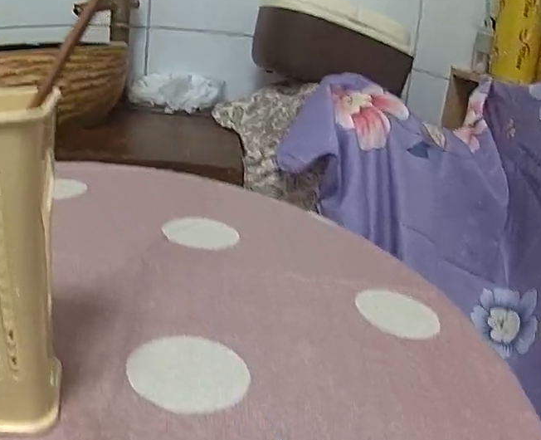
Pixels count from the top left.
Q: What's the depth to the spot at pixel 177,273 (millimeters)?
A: 387 millimetres
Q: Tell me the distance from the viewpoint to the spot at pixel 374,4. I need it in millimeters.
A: 1074 millimetres
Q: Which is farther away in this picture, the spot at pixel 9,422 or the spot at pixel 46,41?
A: The spot at pixel 46,41
